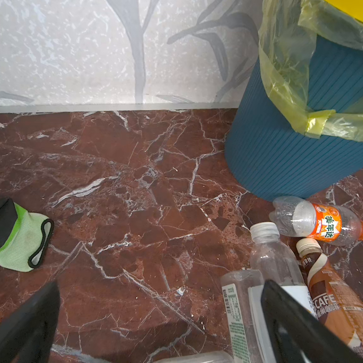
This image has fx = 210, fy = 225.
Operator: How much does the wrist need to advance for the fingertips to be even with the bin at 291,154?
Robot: Approx. 8 in.
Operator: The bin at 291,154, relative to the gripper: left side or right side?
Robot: Right.
